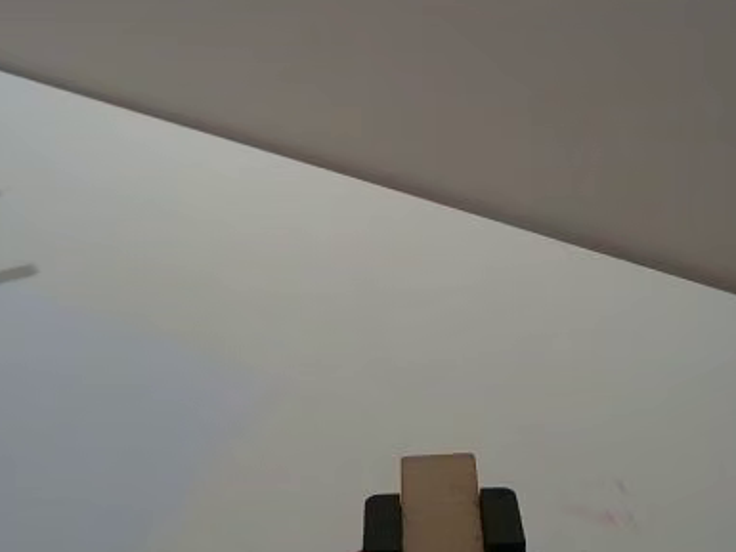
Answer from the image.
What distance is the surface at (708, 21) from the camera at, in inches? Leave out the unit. 13.6
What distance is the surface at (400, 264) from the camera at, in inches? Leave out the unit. 15.4
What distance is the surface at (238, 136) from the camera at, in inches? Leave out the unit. 20.0
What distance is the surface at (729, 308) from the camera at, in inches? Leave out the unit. 14.8
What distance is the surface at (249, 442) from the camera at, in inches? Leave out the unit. 11.3
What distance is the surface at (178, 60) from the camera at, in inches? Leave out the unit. 19.9
